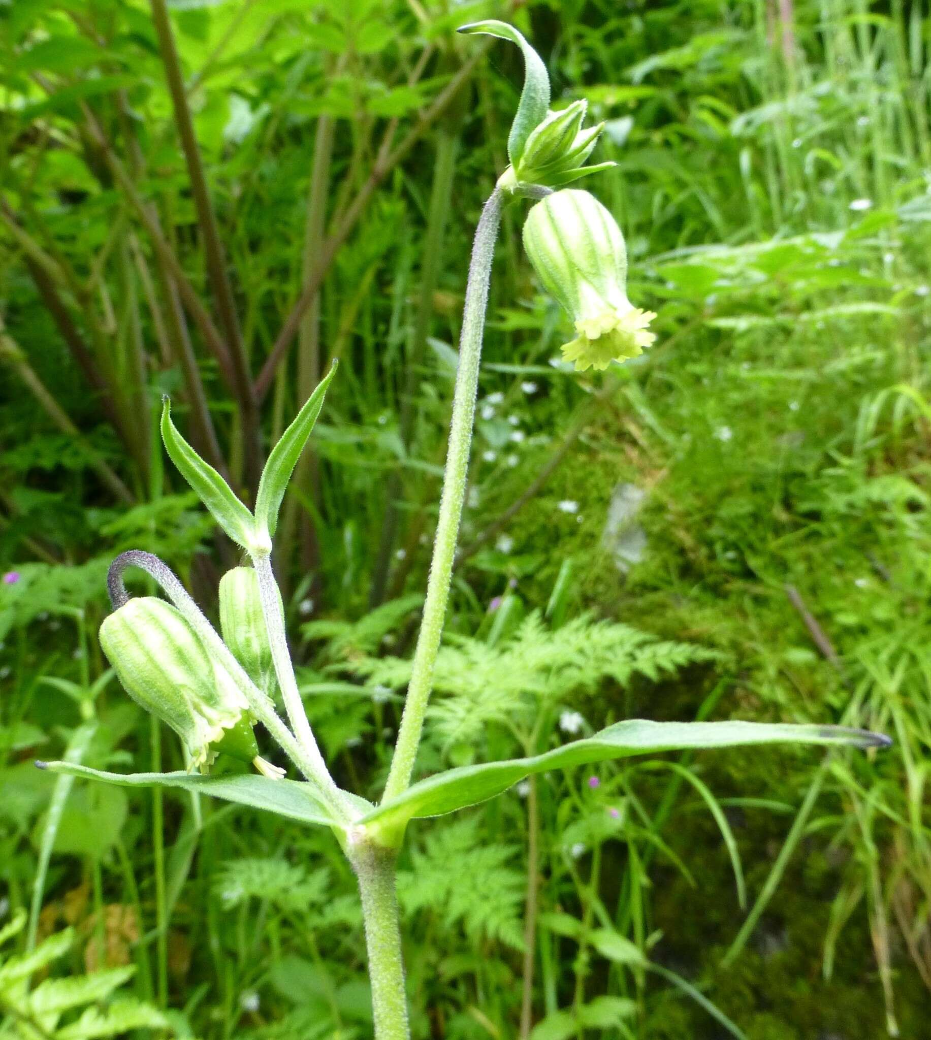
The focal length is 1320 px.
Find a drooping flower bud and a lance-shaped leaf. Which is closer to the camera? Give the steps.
Drooping flower bud: at (586, 277), depth ≈ 18.2 cm
Lance-shaped leaf: at (596, 752), depth ≈ 14.9 cm
Depths: 14.9 < 18.2
Closer to the camera: lance-shaped leaf
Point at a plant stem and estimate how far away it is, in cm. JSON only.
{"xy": [448, 499], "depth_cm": 16.6}
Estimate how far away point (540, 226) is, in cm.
18.1
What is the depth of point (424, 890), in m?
0.255
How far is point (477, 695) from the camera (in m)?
0.257
